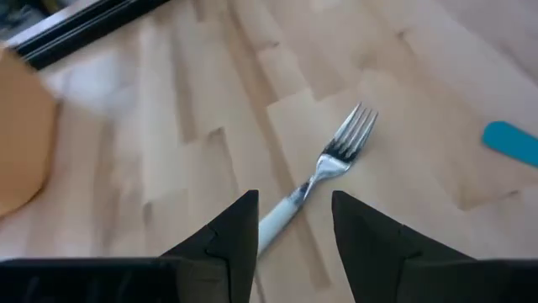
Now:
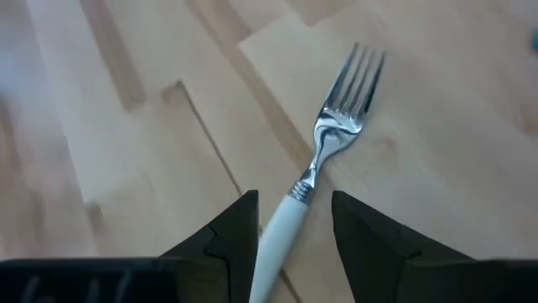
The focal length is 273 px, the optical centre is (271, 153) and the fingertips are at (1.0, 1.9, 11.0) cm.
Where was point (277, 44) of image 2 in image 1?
[292, 111]
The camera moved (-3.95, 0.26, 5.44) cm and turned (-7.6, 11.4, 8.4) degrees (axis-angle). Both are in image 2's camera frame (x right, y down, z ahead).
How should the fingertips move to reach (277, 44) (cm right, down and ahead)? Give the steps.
Same point in image 1: (292, 111)
Lens distortion: small
Without the rotation = (292, 111) rotated by (7.6, -11.4, -8.4) degrees = (228, 74)
Shift in x = 228 - 277 = -49 px
Pixels from centre = 228 - 271 = -43 px
Depth = (focal length * move right - pixels from centre * move ahead) / shift = (273 * (-3.95) - (-43) * 5.44) / (-49) = (-1078.35 - (-233.92)) / (-49) = -844.43 / (-49) = 17.2 cm
Right of the camera = (x - centre x) * depth / focal length = (277 - 271) * 17.2 / 273 = 0.4 cm
Down from the camera = (y - centre y) * depth / focal length = (44 - 153) * 17.2 / 273 = -6.9 cm
From the fingertips = (right, down, depth) - fingertips = (0.4, -6.9, 17.2) - (1.0, 1.9, 11.0) = (-0.6, -8.8, 6.2) cm
Would the fingertips close on that exact spot? no
